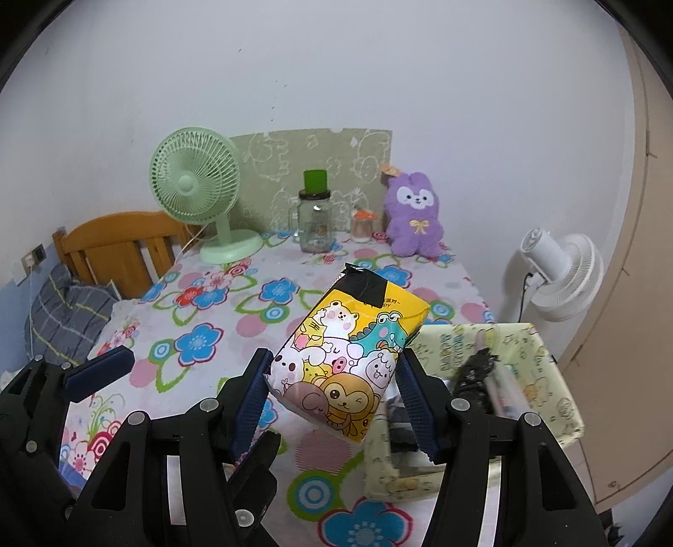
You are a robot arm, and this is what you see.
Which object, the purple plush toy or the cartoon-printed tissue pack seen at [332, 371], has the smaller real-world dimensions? The cartoon-printed tissue pack.
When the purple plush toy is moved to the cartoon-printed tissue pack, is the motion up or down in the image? Down.
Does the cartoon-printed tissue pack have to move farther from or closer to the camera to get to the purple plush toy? Farther.
